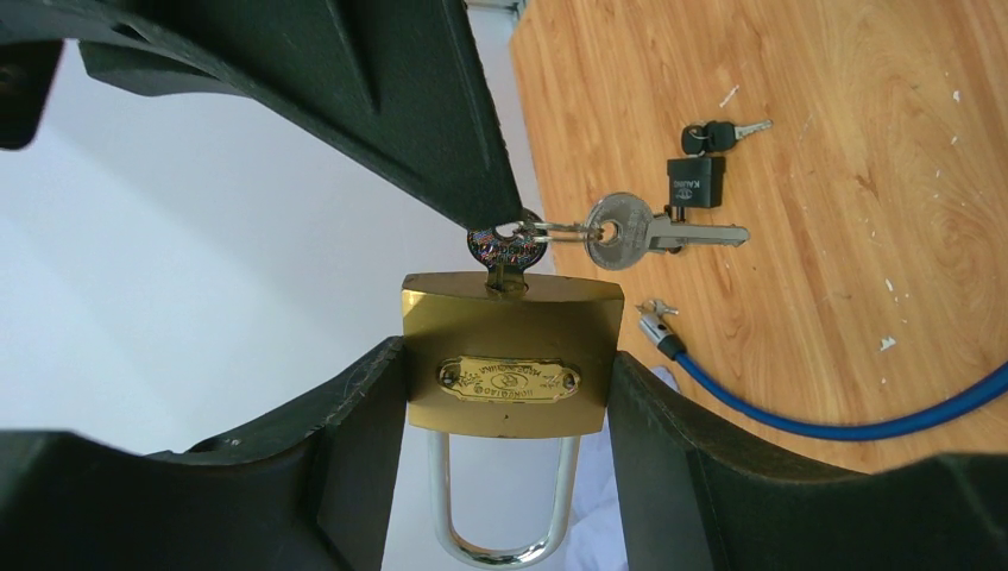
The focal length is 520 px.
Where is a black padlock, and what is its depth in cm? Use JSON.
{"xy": [698, 171], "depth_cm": 49.1}
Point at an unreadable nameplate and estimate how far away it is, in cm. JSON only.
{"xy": [480, 380], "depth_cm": 13.5}
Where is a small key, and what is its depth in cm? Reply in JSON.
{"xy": [723, 133], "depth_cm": 47.4}
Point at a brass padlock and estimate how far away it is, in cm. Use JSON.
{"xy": [512, 333], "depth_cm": 13.0}
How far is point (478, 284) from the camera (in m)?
0.135
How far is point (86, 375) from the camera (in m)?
0.589
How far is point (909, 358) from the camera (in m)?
0.354
